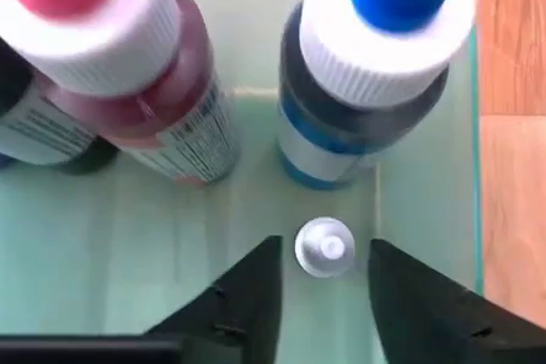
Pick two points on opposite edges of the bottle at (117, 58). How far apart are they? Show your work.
True span ~ 3.2 cm
Edge pixels: (58, 105), (192, 0)
Apparent span = sqrt((192 - 58)**2 + (105 - 0)**2) = 170 px
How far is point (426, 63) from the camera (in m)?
0.06
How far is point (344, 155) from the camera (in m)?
0.10
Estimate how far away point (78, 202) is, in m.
0.15
